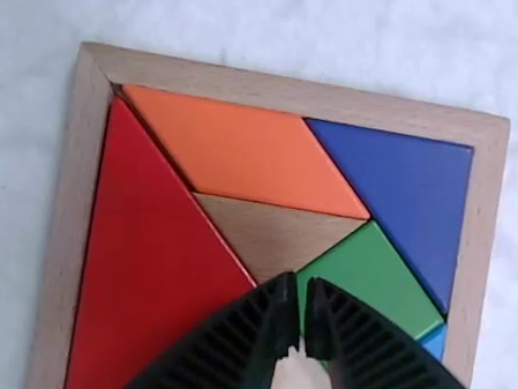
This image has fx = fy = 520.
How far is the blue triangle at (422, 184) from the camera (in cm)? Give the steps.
True span ~ 3.3 cm
Edge pixels: (374, 218), (472, 149)
Span in pixels = sqrt((472 - 374)**2 + (218 - 149)**2) = 120 px
Distance from the camera = focal length * true span / span in pixels = 520 * 3.3 / 120 = 14.3 cm
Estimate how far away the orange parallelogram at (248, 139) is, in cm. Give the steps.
True span ~ 2.5 cm
Edge pixels: (237, 198), (254, 108)
Span in pixels = sqrt((254 - 237)**2 + (198 - 108)**2) = 92 px
Distance from the camera = focal length * true span / span in pixels = 520 * 2.5 / 92 = 14.1 cm
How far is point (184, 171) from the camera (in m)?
0.14
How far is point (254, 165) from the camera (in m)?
0.14
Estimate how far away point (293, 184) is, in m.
0.14
